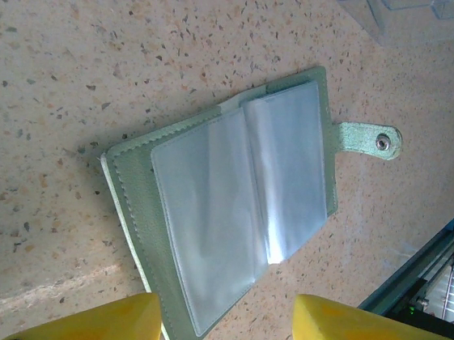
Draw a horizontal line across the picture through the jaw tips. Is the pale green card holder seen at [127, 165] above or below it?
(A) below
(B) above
(B)
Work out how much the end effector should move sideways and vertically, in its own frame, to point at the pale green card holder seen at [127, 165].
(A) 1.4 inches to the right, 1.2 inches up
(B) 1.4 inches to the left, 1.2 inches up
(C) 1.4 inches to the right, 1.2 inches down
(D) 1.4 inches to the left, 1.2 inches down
(B)
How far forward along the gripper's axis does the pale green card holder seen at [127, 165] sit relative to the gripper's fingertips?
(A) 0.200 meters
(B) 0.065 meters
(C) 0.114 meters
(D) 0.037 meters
(D)
